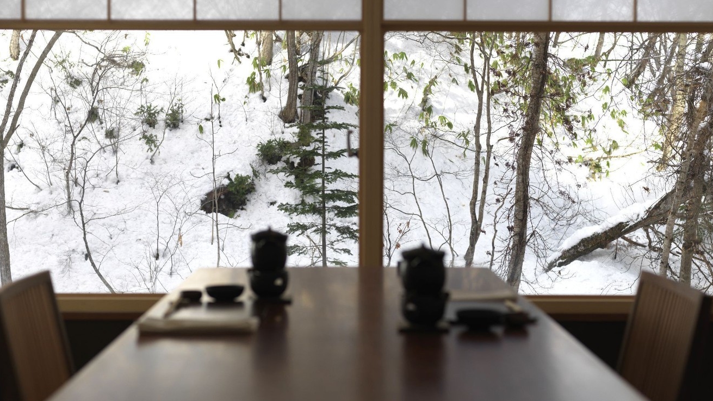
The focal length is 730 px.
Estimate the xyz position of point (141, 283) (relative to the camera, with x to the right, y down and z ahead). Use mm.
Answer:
(-1613, 623, 5484)

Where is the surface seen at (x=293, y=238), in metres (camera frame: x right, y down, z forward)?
(-0.47, 0.28, 5.43)

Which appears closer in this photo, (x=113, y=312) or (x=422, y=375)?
(x=422, y=375)

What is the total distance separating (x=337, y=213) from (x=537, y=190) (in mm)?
1460

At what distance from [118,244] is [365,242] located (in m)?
3.02

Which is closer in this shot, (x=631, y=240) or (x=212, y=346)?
(x=212, y=346)

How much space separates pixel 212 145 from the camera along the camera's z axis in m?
5.64

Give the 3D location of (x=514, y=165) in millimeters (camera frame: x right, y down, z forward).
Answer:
(1134, -252, 5250)

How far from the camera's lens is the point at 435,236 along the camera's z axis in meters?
5.48

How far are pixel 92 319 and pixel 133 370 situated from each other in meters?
1.82

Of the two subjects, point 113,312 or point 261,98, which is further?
point 261,98

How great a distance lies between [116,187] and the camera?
5501 millimetres

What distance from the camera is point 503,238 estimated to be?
533cm

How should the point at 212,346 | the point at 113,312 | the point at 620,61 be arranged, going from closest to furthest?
the point at 212,346 < the point at 113,312 < the point at 620,61

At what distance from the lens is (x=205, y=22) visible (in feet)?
9.89

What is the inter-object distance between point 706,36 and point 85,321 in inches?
174

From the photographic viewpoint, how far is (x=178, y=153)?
5.59m

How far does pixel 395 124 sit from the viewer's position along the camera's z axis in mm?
5522

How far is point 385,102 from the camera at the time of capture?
560 centimetres

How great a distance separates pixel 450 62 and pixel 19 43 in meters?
3.19

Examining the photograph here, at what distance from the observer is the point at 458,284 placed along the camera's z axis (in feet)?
7.64

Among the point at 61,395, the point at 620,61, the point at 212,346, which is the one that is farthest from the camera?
the point at 620,61

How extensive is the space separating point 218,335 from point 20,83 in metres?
4.44
